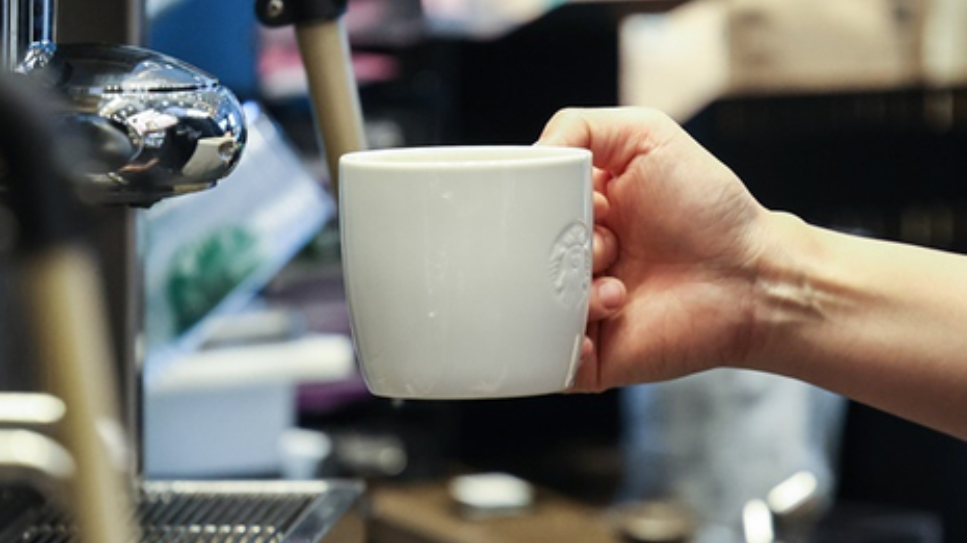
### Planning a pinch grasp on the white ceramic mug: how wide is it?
About 0.089 m.

